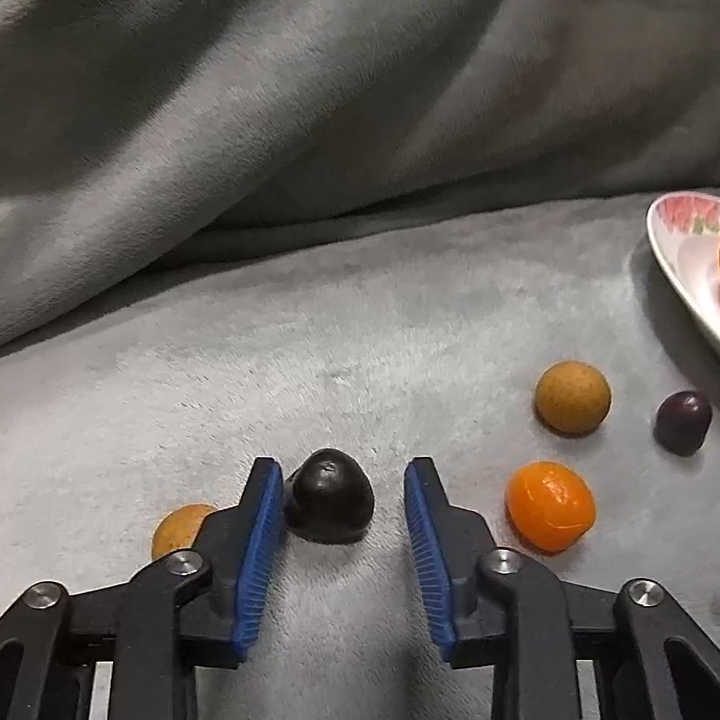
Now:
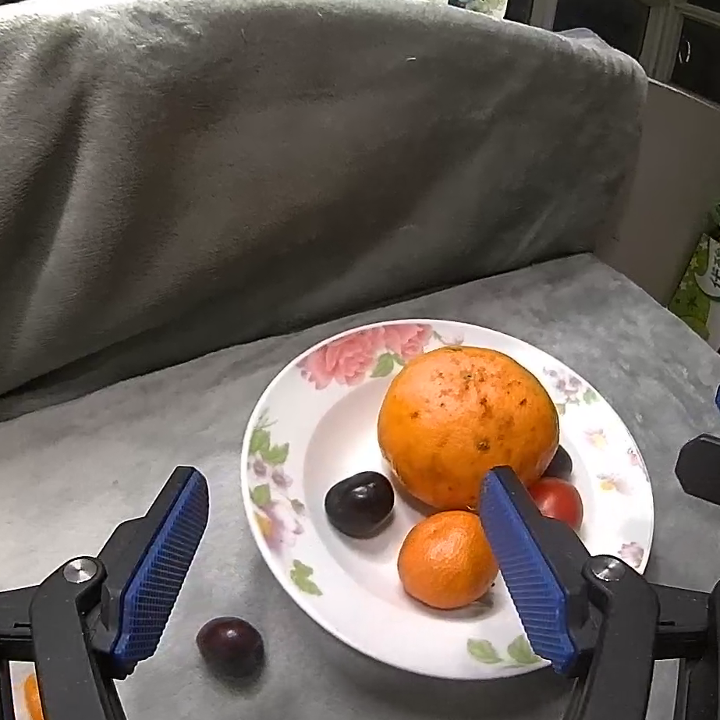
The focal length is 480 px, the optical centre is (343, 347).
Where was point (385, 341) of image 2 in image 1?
[696, 207]
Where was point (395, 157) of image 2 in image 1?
[686, 67]
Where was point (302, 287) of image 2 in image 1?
[613, 159]
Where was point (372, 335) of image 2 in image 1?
[687, 200]
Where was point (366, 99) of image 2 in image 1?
[677, 17]
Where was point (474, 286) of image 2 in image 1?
[711, 191]
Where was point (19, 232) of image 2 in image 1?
[451, 36]
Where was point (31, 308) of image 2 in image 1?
[435, 114]
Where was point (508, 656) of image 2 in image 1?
out of view
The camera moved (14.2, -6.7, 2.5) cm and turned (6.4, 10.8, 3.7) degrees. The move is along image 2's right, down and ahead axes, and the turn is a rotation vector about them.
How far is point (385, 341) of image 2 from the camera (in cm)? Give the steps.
Match in image 1: (696, 207)
Lens distortion: too large to triangulate
Estimated depth ≈ 24.6 cm
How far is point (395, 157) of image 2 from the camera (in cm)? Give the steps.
Match in image 1: (686, 67)
Lens distortion: too large to triangulate
Estimated depth ≈ 25.1 cm
